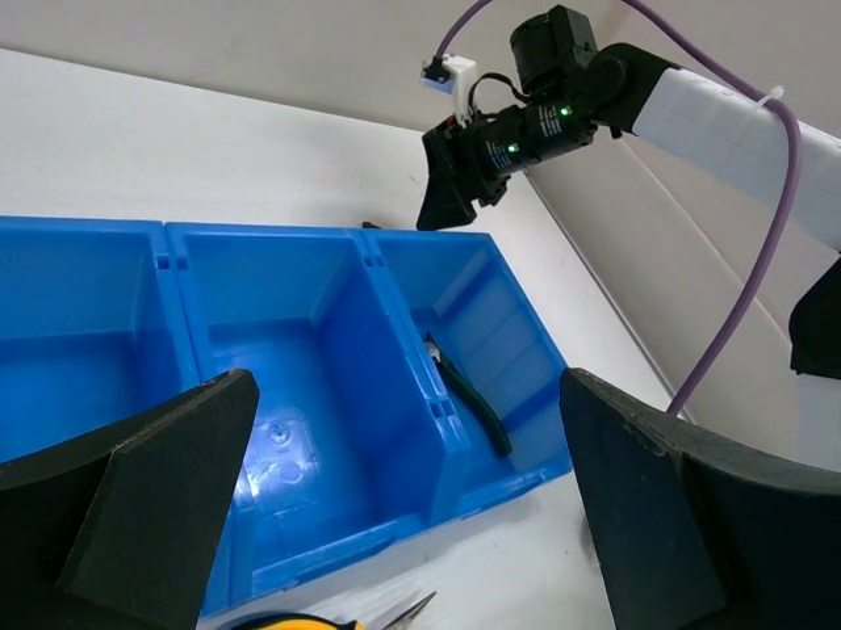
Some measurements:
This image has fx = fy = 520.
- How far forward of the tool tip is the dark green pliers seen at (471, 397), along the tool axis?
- Projected onto the approach axis, the distance from the fingertips to the dark green pliers seen at (471, 397) comes to 18 cm.
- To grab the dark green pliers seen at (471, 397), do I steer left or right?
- To center on the dark green pliers seen at (471, 397), the arm must translate right.
